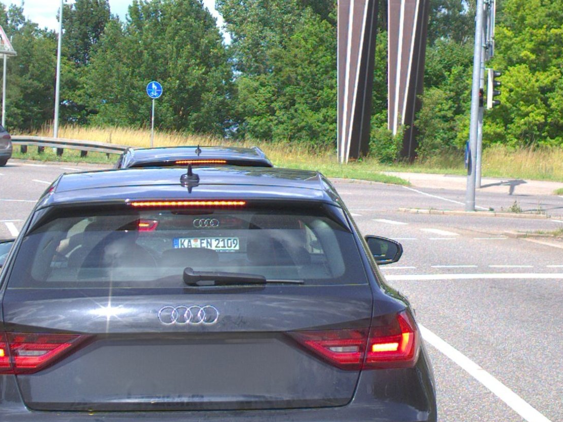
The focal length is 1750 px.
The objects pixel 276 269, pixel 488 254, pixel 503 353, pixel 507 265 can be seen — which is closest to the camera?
pixel 276 269

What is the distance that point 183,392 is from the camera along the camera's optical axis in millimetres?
6008

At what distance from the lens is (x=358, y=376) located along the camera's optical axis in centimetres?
575

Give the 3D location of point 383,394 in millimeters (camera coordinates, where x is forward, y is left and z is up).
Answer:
(5802, -335, -602)

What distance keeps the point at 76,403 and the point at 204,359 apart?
1.50 feet

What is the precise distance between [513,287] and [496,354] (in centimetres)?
556

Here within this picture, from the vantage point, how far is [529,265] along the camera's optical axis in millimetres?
20579

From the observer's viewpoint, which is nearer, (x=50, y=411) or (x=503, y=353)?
(x=50, y=411)

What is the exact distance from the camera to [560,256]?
22401 millimetres

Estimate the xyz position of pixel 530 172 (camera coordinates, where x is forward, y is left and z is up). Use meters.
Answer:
(56.84, -8.06, 1.26)

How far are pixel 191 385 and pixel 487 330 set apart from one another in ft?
27.0

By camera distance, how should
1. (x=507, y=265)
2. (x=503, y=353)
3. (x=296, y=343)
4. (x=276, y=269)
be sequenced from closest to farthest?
(x=296, y=343), (x=276, y=269), (x=503, y=353), (x=507, y=265)

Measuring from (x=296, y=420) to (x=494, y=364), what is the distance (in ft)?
20.8

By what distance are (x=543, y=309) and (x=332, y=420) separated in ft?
33.1

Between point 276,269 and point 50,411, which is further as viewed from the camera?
point 276,269

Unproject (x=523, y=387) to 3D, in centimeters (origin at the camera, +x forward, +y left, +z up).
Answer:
(1082, -148, -108)

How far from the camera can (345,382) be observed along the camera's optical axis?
5719 mm

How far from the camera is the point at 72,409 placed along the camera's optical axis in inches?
224

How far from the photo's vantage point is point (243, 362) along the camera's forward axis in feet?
18.8

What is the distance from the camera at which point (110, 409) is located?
5.67 meters

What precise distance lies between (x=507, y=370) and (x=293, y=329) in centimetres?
612

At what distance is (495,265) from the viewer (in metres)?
20.5

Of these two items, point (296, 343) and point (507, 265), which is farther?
point (507, 265)
